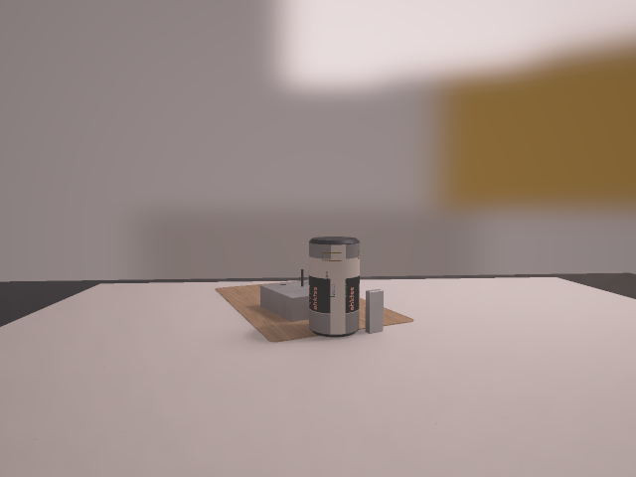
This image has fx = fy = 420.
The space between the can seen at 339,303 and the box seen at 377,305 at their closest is 0.008 meters.
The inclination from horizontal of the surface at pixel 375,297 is 90°.
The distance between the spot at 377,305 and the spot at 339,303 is 0.058 meters.
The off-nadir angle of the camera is 85°.
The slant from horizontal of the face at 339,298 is 90°.
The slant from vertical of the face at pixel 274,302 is 0°.
